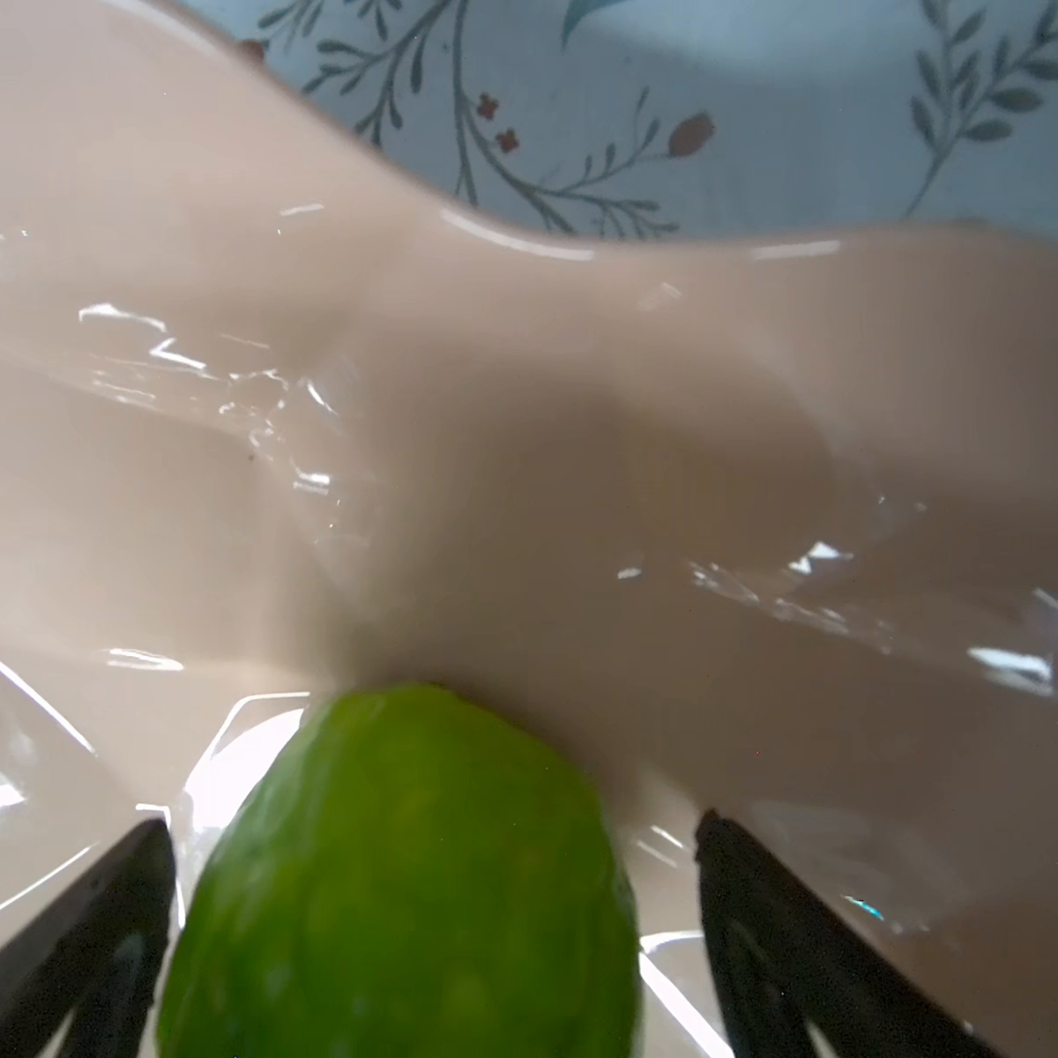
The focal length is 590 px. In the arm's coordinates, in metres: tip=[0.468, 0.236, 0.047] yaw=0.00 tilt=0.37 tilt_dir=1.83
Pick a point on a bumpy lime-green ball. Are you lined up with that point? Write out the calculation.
Bumpy lime-green ball: pixel (410, 909)
Going straight down, the gripper lands at: (435, 854)
Gap right in the image ≈ 0.000 m
Gap up in the image ≈ 0.009 m (as if seen from straight overhead; perspective puts the point's pixel below the landing spot)
Image right, in the arm's axes = (cos(yaw), sin(yaw)) = (cos(0.00), sin(0.00)) = (1.000, 0.000)
Image up, in the arm's axes = (-sin(yaw), cos(yaw)) = (0.000, 1.000)
Move = gap right × image right + gap up × image up = 0.000 × (1.000, 0.000) + 0.009 × (0.000, 1.000) = (0.000, 0.009) m
Goal = tip + move = (0.468, 0.236) + (0.000, 0.009) = (0.468, 0.245) m
Length of the move = √(0.000² + 0.009²) = 0.009 m
Lined up (within 0.02 m)? 0.009 < 0.02, so yes
